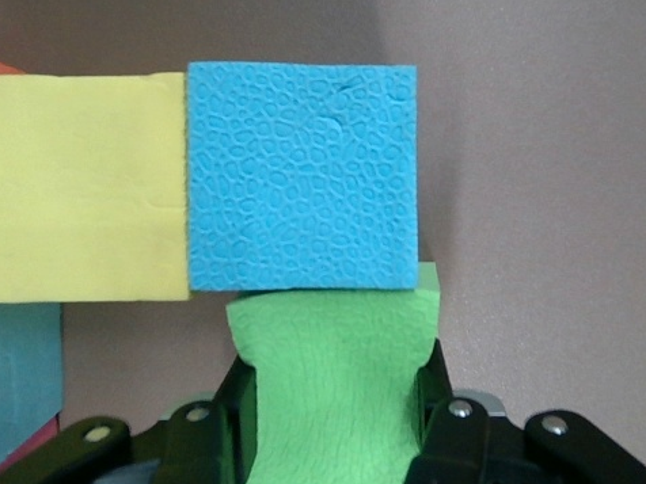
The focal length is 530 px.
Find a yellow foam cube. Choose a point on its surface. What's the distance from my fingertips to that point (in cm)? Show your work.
Where the fingertips would meet: pixel (342, 363), depth ≈ 16.4 cm
Yellow foam cube: pixel (65, 167), depth ≈ 13.3 cm
Forward = object depth - fingertip depth = 13.3 - 16.4 = -3.1 cm
Right of the fingertips ≈ -6.9 cm
Down from the fingertips ≈ -6.1 cm
Distance = √(forward² + right² + down²) = √((-3.1)² + (-6.9)² + (-6.1)²) = 9.7 cm
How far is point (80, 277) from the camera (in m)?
0.13
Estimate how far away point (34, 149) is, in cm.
13.3
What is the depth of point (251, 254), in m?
0.13
